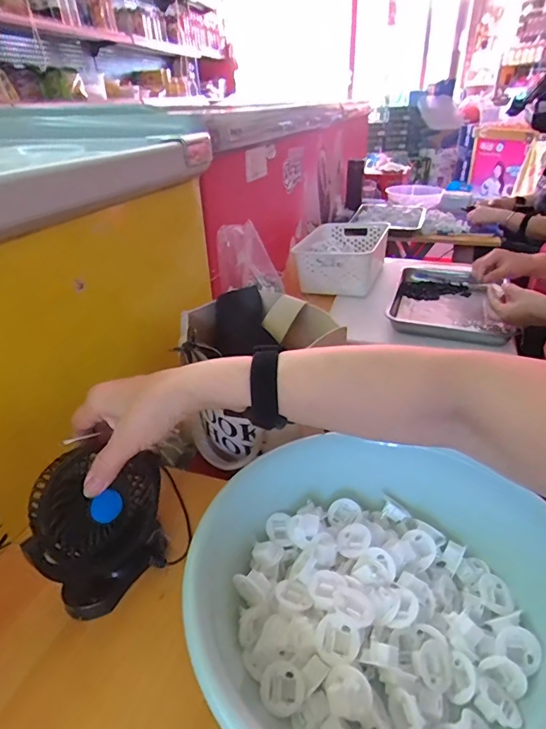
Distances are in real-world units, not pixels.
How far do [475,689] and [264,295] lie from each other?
1.678 ft

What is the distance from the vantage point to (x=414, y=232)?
154.9cm

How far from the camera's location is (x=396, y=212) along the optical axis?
1.650 metres

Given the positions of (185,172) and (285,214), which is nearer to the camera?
(185,172)

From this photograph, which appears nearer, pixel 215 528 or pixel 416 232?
pixel 215 528

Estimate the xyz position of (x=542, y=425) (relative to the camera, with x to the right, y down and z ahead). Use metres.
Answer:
(0.160, 0.036, 0.265)

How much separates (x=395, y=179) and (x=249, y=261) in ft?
5.448

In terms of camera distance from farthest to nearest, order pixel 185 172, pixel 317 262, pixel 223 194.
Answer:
pixel 317 262 > pixel 223 194 > pixel 185 172

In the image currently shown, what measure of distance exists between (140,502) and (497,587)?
334 mm

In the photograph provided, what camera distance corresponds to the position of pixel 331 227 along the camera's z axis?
1291 mm

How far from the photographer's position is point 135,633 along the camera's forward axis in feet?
1.279

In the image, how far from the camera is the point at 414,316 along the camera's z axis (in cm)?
102.3

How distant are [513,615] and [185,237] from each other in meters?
0.720

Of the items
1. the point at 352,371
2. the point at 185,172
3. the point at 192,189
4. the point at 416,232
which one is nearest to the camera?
the point at 352,371

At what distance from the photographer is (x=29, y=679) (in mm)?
362

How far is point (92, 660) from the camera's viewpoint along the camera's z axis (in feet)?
1.226

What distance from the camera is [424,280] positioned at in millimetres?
1129

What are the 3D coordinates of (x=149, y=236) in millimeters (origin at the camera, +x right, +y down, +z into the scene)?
(-223, -232, 804)

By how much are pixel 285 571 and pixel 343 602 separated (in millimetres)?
81

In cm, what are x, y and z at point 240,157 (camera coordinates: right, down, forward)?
(-6.8, -44.1, 94.7)

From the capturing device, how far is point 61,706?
1.135 feet

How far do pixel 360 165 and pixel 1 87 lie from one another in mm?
1736

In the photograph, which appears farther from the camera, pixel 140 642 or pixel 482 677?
pixel 140 642
